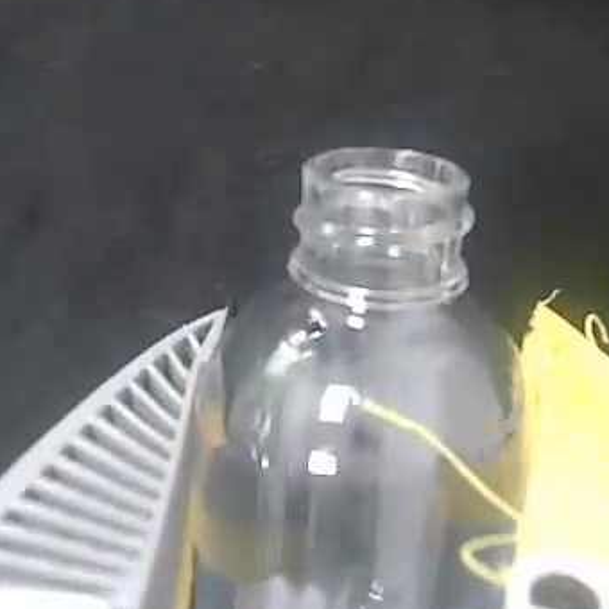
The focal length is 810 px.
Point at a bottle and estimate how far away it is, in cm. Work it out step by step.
Location: (330, 523)
Edges: (194, 402), (520, 411)
Size in pixels = √((520 - 194)² + (411 - 402)²) = 326 px
True size ≈ 4.3 cm
Depth = focal length × true size / size in pixels = 810 × 4.3 / 326 = 10.7 cm
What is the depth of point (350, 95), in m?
0.180
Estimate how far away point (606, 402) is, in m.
0.107
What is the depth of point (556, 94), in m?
0.179
